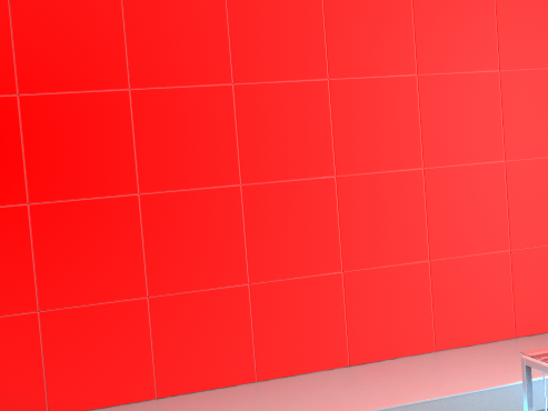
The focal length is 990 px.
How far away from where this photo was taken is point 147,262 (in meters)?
4.84

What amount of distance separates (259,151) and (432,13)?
121cm

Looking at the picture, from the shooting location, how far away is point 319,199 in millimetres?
5064

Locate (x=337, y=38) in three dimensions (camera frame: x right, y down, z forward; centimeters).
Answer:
(33, -86, 505)

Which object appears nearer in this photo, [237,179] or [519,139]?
[237,179]

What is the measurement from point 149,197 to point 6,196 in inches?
25.3

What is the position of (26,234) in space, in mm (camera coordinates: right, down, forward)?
(-1127, 134, 4676)

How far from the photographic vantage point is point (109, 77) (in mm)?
4741

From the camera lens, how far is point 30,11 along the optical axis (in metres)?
4.63

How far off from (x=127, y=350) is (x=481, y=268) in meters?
1.94

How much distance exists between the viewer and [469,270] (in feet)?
17.5

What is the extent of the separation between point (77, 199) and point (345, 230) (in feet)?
4.41

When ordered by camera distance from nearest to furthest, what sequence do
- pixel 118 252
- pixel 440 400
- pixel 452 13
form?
pixel 440 400 < pixel 118 252 < pixel 452 13

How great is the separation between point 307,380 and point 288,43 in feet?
5.56

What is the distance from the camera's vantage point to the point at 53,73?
4.67 meters

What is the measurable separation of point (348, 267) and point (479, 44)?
4.63 ft

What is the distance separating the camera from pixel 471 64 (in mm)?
5268

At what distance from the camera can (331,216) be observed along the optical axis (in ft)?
16.7

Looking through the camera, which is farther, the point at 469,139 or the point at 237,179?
the point at 469,139

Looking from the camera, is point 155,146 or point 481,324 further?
point 481,324

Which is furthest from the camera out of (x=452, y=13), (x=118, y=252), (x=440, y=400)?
(x=452, y=13)

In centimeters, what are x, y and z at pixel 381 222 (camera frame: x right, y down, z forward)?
(57, 9, 517)

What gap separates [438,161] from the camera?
5.24 meters
